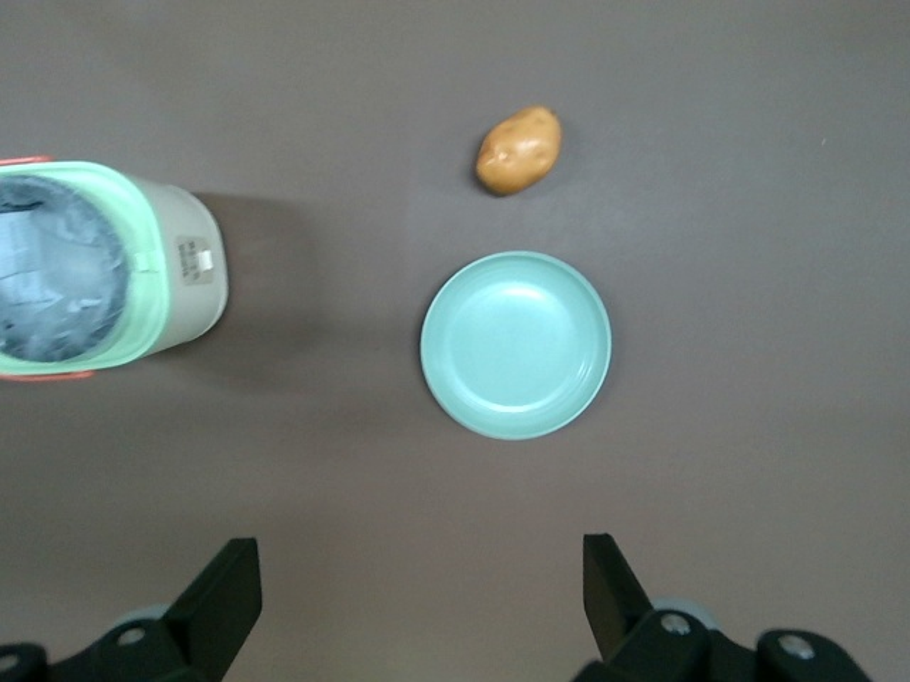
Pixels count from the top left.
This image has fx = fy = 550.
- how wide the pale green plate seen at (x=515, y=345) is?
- 0.202 m
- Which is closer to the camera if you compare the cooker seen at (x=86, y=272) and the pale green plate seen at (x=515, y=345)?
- the cooker
